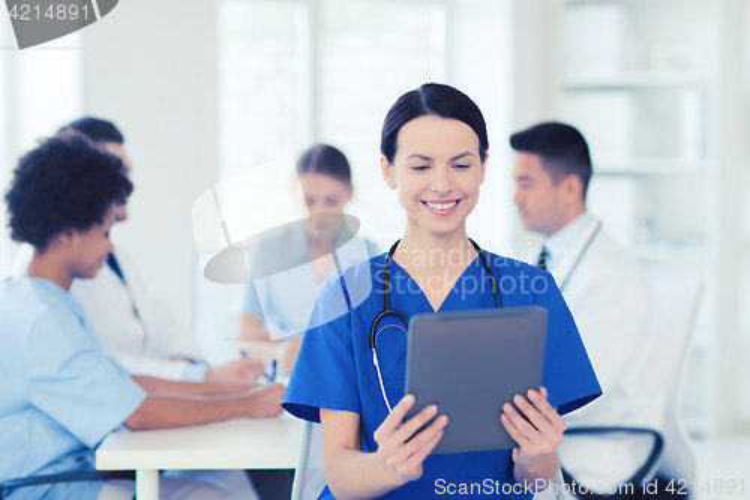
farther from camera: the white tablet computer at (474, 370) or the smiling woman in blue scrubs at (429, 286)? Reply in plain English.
Of the white tablet computer at (474, 370) and the smiling woman in blue scrubs at (429, 286), the camera is farther from the smiling woman in blue scrubs.
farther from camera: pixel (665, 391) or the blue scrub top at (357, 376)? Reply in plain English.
Of pixel (665, 391) and the blue scrub top at (357, 376), the camera is farther from pixel (665, 391).
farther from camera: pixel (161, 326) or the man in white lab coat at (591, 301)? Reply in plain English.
Of pixel (161, 326) and the man in white lab coat at (591, 301), the camera is farther from pixel (161, 326).
